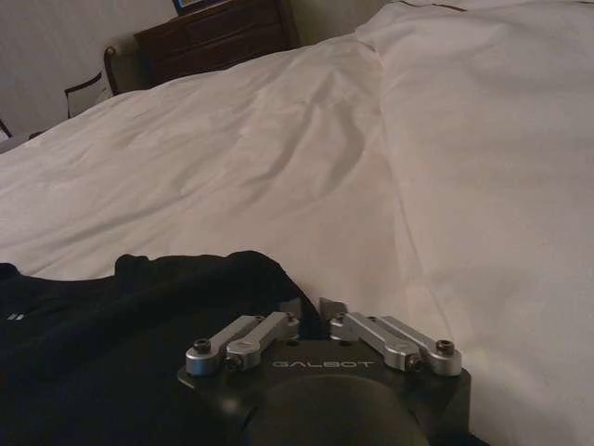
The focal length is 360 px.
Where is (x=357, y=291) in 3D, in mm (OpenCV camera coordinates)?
(41, 41, 228)

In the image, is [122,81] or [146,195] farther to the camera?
[122,81]

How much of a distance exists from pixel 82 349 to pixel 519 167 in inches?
10.99

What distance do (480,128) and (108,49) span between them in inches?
118.58

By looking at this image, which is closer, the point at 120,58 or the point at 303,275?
the point at 303,275

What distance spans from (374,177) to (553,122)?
0.618 ft

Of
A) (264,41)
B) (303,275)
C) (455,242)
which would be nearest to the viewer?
(455,242)

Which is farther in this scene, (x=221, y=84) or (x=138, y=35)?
(x=138, y=35)

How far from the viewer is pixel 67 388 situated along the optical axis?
22.0 cm

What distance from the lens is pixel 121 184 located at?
1.756 feet

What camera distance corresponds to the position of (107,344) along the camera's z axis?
237 millimetres

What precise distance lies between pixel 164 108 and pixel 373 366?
97.6cm

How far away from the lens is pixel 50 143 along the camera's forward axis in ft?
3.559

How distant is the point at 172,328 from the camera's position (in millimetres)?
235

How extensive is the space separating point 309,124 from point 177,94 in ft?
2.399

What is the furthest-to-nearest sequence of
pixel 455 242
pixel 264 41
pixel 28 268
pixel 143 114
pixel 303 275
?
pixel 264 41 → pixel 143 114 → pixel 28 268 → pixel 303 275 → pixel 455 242

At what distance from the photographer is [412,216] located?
0.217 metres

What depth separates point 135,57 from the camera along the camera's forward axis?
282.9cm

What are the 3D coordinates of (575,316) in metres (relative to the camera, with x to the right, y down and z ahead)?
(0.098, 0.031, 0.125)

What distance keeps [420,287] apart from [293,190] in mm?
207

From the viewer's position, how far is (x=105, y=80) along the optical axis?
9.045ft

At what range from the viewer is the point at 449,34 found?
371 millimetres

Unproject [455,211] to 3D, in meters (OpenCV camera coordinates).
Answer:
(0.085, -0.007, 0.190)
